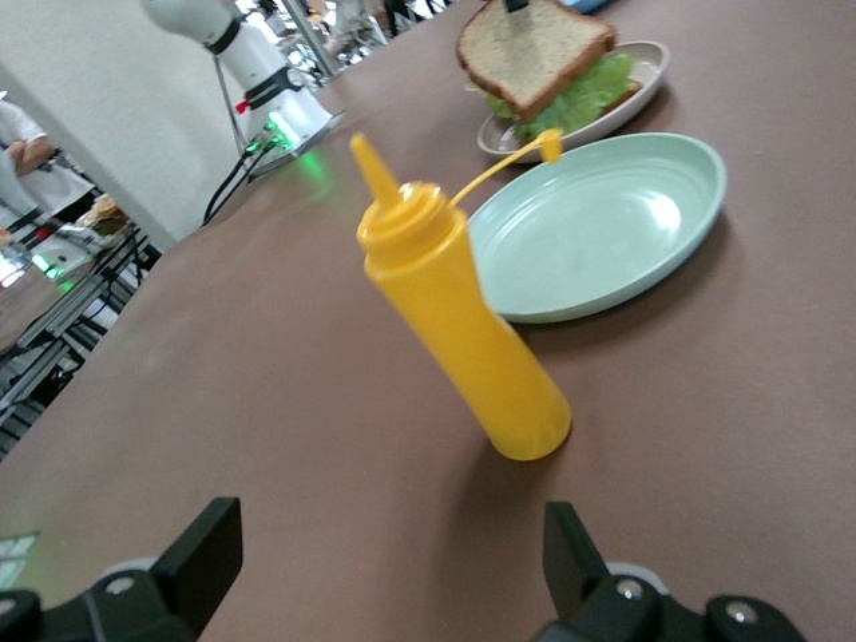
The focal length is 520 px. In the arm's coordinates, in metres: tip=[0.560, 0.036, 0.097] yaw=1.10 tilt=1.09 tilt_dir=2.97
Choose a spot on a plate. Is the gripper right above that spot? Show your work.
Plate: pixel (595, 224)
Where the gripper would land: (520, 617)
Gap right in the picture ≈ 0.101 m
Gap up in the picture ≈ 0.251 m
Picture right, in the arm's axes = (cos(yaw), sin(yaw)) = (cos(1.10), sin(1.10)) = (0.454, 0.891)
Picture up, in the arm's axes = (-sin(yaw), cos(yaw)) = (-0.891, 0.454)
Move = gap right · picture right + gap up · picture up = 0.101 · (0.454, 0.891) + 0.251 · (-0.891, 0.454) = (-0.178, 0.204) m
Target = tip + move = (0.560, 0.036) + (-0.178, 0.204) = (0.382, 0.240) m
Length of the move = √((-0.178)² + 0.204²) = 0.271 m
Lined up (within 0.02 m)? 0.271 ≥ 0.02, so no
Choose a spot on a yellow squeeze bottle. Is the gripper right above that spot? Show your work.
Yellow squeeze bottle: pixel (411, 233)
Where the gripper would land: (520, 617)
Gap right in the picture ≈ 0.034 m, after correcting for the viewing angle (in raw pixels, the point is left of the landing spot)
Gap up in the picture ≈ 0.071 m
Picture right, in the arm's axes = (cos(yaw), sin(yaw)) = (cos(1.10), sin(1.10)) = (0.454, 0.891)
Picture up, in the arm's axes = (-sin(yaw), cos(yaw)) = (-0.891, 0.454)
Move = gap right · picture right + gap up · picture up = 0.034 · (0.454, 0.891) + 0.071 · (-0.891, 0.454) = (-0.048, 0.063) m
Target = tip + move = (0.560, 0.036) + (-0.048, 0.063) = (0.512, 0.099) m
Length of the move = √((-0.048)² + 0.063²) = 0.079 m
Lined up (within 0.02 m)? 0.079 ≥ 0.02, so no
